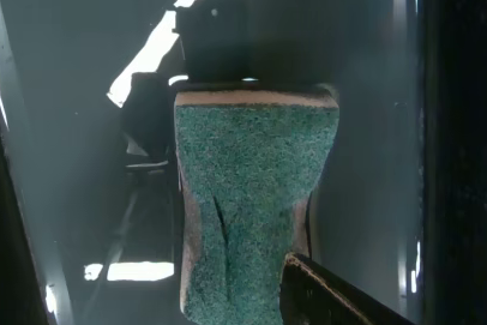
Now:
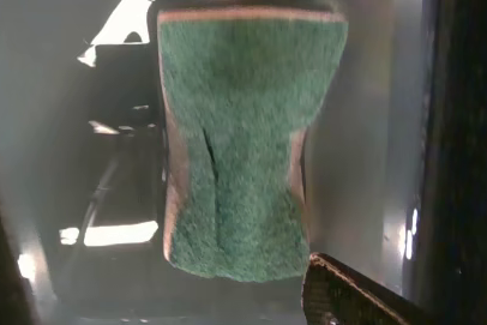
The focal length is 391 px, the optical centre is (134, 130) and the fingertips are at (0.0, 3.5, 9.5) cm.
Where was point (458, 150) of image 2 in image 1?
[450, 221]
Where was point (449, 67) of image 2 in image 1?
[437, 145]
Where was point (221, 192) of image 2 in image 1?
[230, 253]
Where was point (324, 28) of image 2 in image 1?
[317, 114]
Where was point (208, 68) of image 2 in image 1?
[217, 146]
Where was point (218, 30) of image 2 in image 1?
[225, 115]
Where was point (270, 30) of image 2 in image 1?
[270, 116]
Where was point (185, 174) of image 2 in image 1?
[198, 235]
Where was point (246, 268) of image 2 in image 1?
[254, 323]
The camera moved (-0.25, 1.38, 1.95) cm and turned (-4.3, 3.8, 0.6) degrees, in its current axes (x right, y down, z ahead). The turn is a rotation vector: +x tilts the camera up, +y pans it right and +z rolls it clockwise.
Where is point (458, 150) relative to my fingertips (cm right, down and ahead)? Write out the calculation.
Same point in image 1: (450, 221)
Lens distortion: small
Without the rotation = (450, 221) rotated by (4.3, -3.8, -0.6) degrees = (406, 184)
Disparity in x = 406 - 458 = -52 px
Pixels from centre = 406 - 134 = 272 px
Depth = (focal length · move right - pixels from centre · move ahead) / disparity = (391 · (-0.25) - 272 · 1.95) / (-52) = (-97.75 - 530.4) / (-52) = -628.15 / (-52) = 12.1 cm
Right of the camera ≈ 10.2 cm
Down from the camera ≈ 0.6 cm
From the fingertips = (right, down, depth) - fingertips = (10.2, 0.6, 12.1) - (0.0, 3.5, 9.5) = (10.2, -2.9, 2.6) cm
Is that point where the fingertips would close? no
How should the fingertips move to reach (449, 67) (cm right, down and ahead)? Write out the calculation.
Same point in image 1: (437, 145)
Lens distortion: small
Without the rotation = (437, 145) rotated by (4.3, -3.8, -0.6) degrees = (398, 113)
Disparity in x = 398 - 449 = -51 px
Pixels from centre = 398 - 134 = 264 px
Depth = (focal length · move right - pixels from centre · move ahead) / disparity = (391 · (-0.25) - 264 · 1.95) / (-51) = (-97.75 - 514.8) / (-51) = -612.55 / (-51) = 12.0 cm
Right of the camera = (x - centre x) · depth / focal length = (449 - 134) · 12.0 / 391 = 9.7 cm
Down from the camera = (y - centre y) · depth / focal length = (67 - 130) · 12.0 / 391 = -1.9 cm
From the fingertips = (right, down, depth) - fingertips = (9.7, -1.9, 12.0) - (0.0, 3.5, 9.5) = (9.7, -5.4, 2.5) cm
Is that point where the fingertips would close? no
